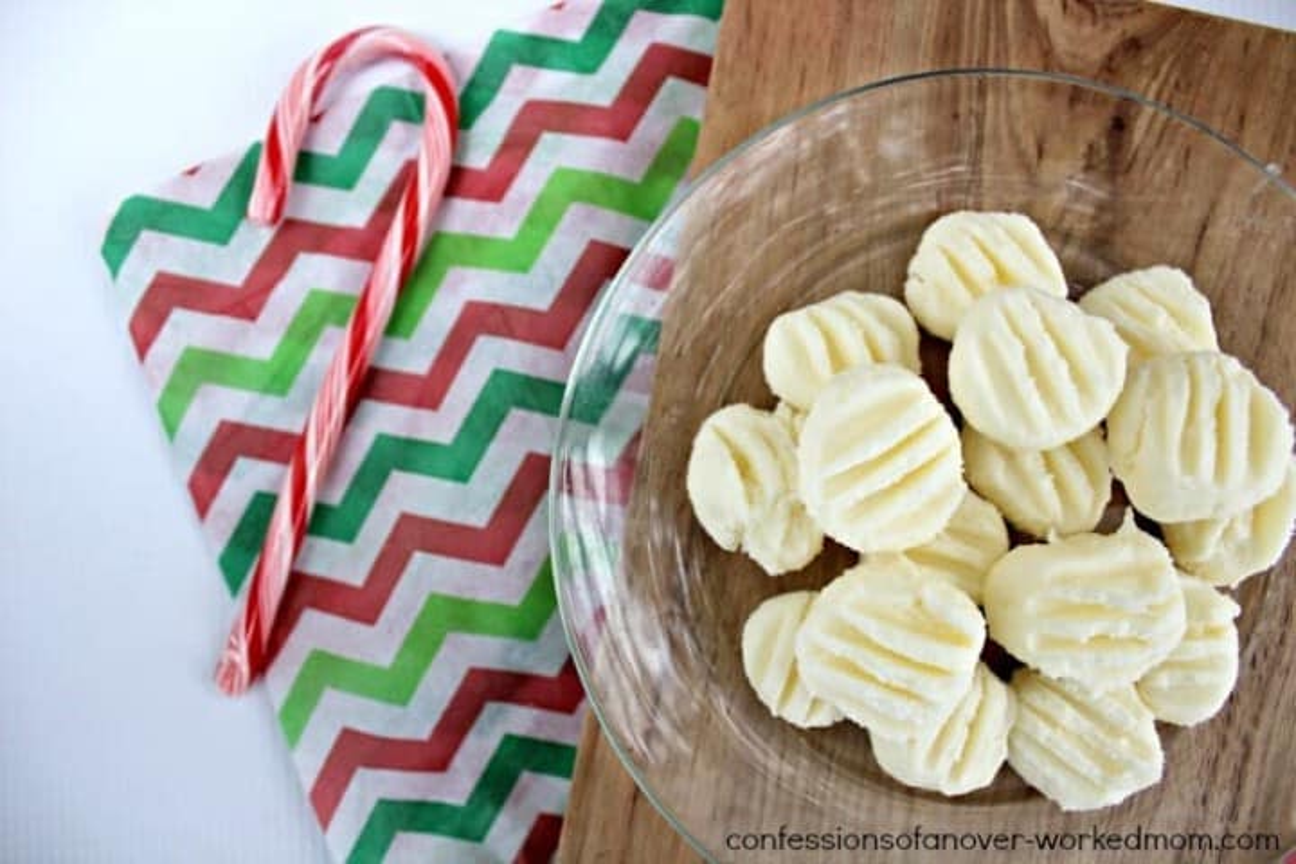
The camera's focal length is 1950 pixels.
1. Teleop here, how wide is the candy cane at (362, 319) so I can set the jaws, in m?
0.036 m wide.
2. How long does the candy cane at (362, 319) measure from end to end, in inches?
That's around 5.6 in.
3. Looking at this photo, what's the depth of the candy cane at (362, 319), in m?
Close to 0.411 m.
